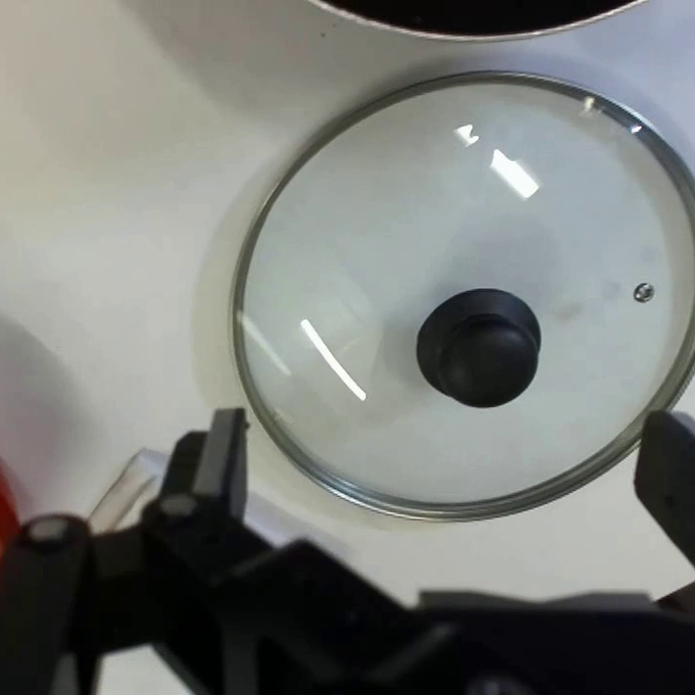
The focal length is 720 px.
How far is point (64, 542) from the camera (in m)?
0.104
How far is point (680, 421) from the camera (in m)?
0.150
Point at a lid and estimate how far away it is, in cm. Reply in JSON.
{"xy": [475, 287], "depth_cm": 36.9}
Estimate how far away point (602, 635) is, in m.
0.092
